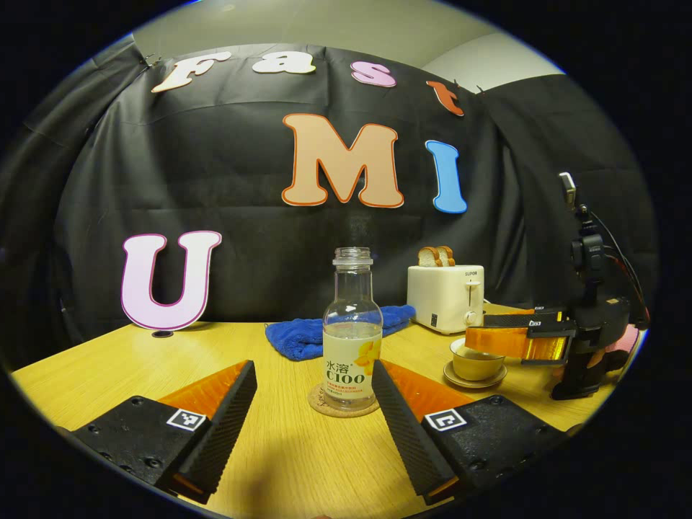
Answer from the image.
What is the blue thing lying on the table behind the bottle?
A blue cloth
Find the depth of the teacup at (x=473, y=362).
~0.213 metres
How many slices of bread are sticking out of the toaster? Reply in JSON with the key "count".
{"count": 2}
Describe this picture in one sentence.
A wide-angle view shows a gripper's two jaws reaching over a wooden table with a clear bottle, a blue cloth, a toaster and a cup, in front of a black curtain decorated with colorful letters.
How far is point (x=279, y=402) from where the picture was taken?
~0.215 metres
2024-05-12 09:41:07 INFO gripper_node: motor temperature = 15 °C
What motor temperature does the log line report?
The log line reports a motor temperature of 15 °C.
